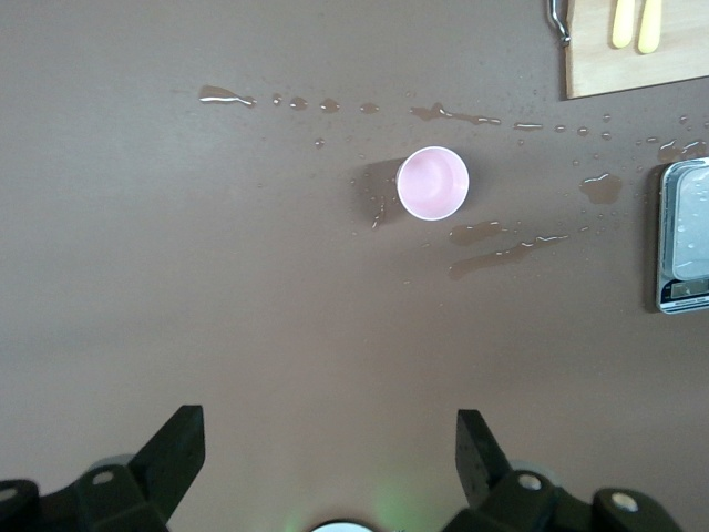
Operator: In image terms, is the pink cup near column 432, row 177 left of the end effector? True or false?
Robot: false
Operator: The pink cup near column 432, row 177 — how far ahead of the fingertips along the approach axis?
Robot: 36.7 centimeters
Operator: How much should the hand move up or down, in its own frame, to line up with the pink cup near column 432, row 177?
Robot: up: 14.3 centimeters
